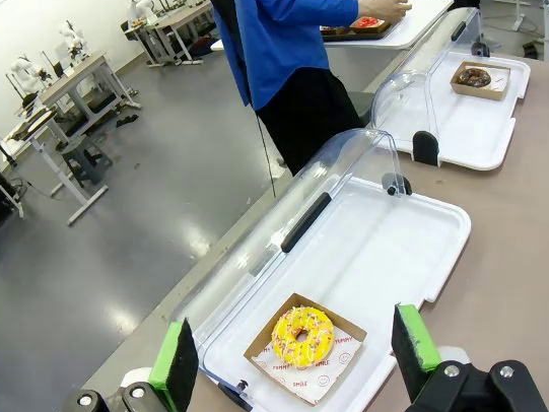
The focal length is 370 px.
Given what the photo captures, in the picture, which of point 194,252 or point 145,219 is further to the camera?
point 145,219

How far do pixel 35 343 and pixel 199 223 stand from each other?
1477mm

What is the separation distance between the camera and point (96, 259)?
2.425 meters

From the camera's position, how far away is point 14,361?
1977 mm

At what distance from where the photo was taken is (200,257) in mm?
2099

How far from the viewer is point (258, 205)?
86.92 inches

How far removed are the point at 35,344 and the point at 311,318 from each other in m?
2.420

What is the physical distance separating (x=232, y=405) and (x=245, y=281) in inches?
9.16

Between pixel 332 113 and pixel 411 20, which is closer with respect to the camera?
pixel 332 113

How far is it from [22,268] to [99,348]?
153.9 cm

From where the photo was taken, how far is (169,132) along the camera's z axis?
337.2cm

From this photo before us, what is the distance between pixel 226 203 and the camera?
2.341 metres

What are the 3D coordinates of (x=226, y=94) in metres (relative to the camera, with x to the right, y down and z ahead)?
(-0.471, -1.094, 3.489)

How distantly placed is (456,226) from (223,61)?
426.1cm

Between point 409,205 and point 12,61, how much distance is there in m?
5.566

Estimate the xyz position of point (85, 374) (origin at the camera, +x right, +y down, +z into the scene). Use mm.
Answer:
(-1084, 963, 1757)

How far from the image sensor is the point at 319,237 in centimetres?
66.4

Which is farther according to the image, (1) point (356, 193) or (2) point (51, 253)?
(2) point (51, 253)

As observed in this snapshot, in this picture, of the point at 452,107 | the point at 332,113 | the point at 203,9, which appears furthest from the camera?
the point at 203,9

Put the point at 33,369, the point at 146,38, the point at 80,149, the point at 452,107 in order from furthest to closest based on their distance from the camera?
the point at 146,38, the point at 80,149, the point at 33,369, the point at 452,107

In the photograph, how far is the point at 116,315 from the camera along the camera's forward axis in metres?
2.005

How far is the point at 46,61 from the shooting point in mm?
4357

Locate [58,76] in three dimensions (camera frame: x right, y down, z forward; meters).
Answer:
(-2.652, -1.589, 3.774)
